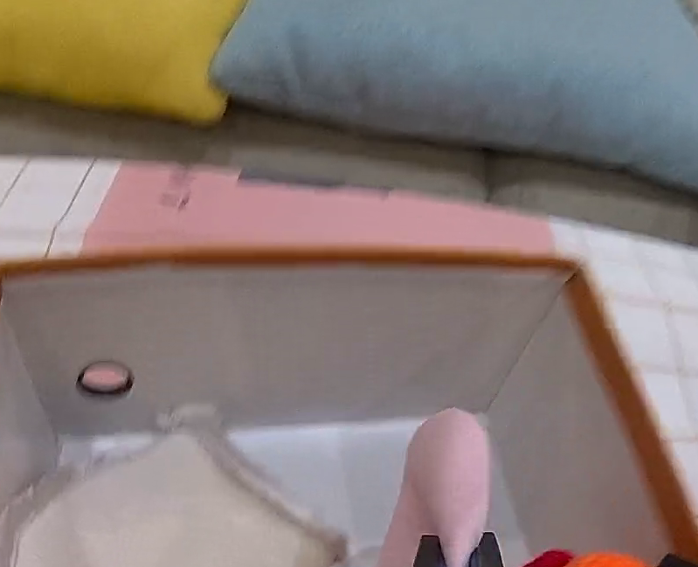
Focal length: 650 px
Which one is more distant from the lens: point 611,344 or point 364,66? -> point 364,66
Which one is more distant from the lens: point 198,320 or point 273,233? -> point 273,233
Find the distance between point 329,81 and the camera. Use metres. Leave out the unit. -> 0.426
